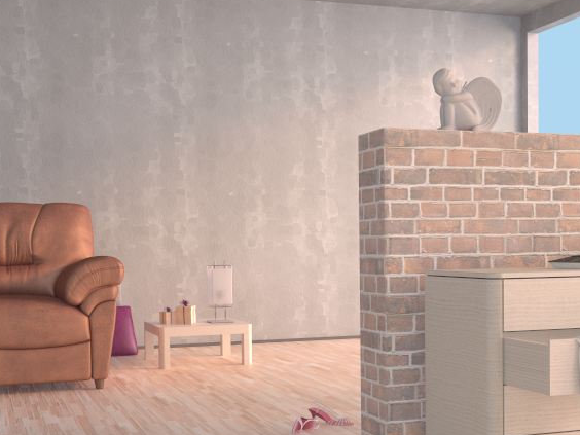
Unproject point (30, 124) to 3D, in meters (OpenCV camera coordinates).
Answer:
(-1.71, -0.61, 6.05)

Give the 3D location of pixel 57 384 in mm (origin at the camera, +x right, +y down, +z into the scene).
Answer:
(-1196, 855, 4635)

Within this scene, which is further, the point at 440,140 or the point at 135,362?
the point at 135,362

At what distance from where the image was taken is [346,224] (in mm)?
6760

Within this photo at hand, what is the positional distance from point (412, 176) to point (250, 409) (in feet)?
4.72

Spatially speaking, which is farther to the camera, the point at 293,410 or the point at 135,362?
the point at 135,362

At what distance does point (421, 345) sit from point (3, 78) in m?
4.09

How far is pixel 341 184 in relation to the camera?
266 inches

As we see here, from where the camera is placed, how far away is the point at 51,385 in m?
4.60

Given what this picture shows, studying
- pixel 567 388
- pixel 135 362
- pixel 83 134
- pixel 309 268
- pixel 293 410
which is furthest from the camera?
pixel 309 268

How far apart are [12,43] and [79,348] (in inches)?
99.7

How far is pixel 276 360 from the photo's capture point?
18.0ft

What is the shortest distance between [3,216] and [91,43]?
1656 millimetres

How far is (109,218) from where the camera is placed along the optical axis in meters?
6.20

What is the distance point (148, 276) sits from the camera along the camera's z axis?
6.27 m

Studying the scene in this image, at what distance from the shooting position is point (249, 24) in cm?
657

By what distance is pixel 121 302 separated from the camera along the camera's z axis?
244 inches

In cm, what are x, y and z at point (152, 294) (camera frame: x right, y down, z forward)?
(-95, 53, 627)

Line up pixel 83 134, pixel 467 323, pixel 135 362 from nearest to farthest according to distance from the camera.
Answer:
pixel 467 323 < pixel 135 362 < pixel 83 134

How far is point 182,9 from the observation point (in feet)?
21.1

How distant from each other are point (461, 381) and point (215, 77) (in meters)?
4.26

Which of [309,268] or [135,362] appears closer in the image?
[135,362]

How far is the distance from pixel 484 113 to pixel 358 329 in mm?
3899
